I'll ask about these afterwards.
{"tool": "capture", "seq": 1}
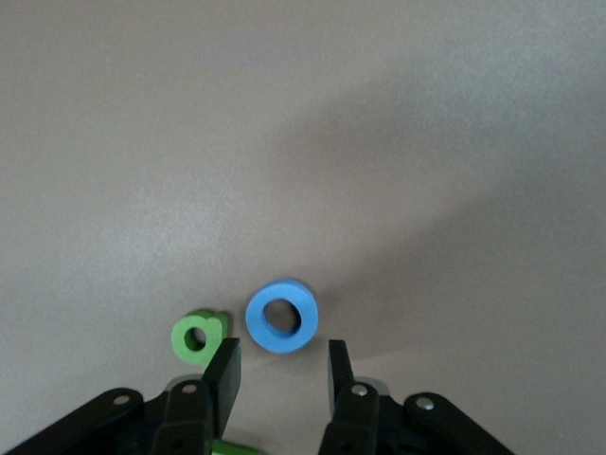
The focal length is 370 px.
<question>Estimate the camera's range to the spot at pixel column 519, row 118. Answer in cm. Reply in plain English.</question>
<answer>The camera's distance to the spot at pixel column 519, row 118 comes out to 15.8 cm.</answer>
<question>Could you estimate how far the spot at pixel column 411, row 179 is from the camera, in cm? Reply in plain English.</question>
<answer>The spot at pixel column 411, row 179 has a depth from the camera of 16.3 cm.</answer>
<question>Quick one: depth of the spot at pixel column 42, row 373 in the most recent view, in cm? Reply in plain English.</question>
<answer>The z-distance from the camera to the spot at pixel column 42, row 373 in the most recent view is 18.1 cm.</answer>
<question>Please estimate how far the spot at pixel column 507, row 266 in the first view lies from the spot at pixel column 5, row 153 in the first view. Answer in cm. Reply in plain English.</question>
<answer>From the spot at pixel column 507, row 266 in the first view to the spot at pixel column 5, row 153 in the first view it is 23.7 cm.</answer>
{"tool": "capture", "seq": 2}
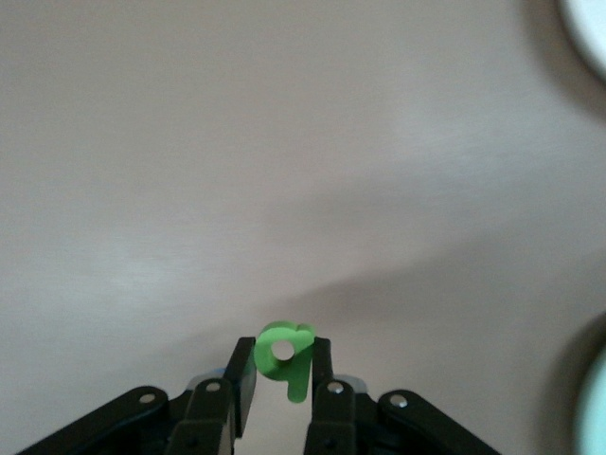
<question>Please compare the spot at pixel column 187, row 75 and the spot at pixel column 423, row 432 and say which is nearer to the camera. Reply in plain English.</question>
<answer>Between the spot at pixel column 187, row 75 and the spot at pixel column 423, row 432, the one that comes first in depth is the spot at pixel column 423, row 432.</answer>
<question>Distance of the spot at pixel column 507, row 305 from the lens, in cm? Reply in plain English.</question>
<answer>The spot at pixel column 507, row 305 has a depth from the camera of 24.6 cm.</answer>
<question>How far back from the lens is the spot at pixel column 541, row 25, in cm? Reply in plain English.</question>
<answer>The depth of the spot at pixel column 541, row 25 is 25.0 cm.</answer>
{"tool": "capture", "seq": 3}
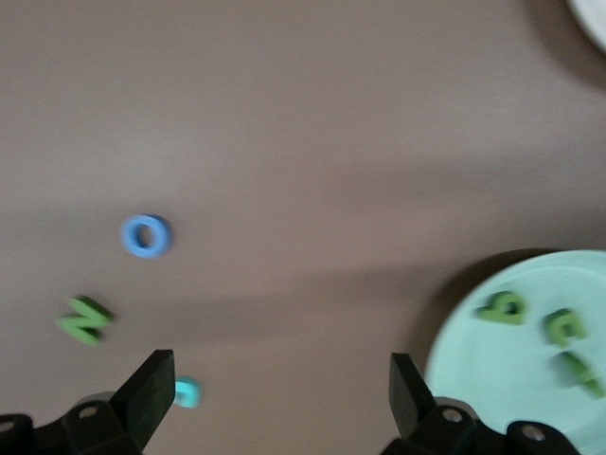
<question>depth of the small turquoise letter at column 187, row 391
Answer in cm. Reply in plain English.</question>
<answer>The camera sees the small turquoise letter at column 187, row 391 at a depth of 28.9 cm.</answer>
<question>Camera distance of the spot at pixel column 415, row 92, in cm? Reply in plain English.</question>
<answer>The scene depth at the spot at pixel column 415, row 92 is 25.4 cm.</answer>
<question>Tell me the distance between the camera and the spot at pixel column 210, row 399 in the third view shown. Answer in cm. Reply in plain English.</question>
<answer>The spot at pixel column 210, row 399 in the third view shown appears at a camera distance of 29.5 cm.</answer>
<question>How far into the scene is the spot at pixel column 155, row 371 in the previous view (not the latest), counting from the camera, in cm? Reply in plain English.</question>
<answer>Relative to the camera, the spot at pixel column 155, row 371 in the previous view (not the latest) sits at a depth of 23.6 cm.</answer>
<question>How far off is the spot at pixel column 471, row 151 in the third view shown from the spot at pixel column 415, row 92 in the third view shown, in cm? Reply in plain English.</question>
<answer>A string stretched from the spot at pixel column 415, row 92 in the third view shown to the spot at pixel column 471, row 151 in the third view shown would measure 5.7 cm.</answer>
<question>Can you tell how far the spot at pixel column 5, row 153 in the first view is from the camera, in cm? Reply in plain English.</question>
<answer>Relative to the camera, the spot at pixel column 5, row 153 in the first view sits at a depth of 16.8 cm.</answer>
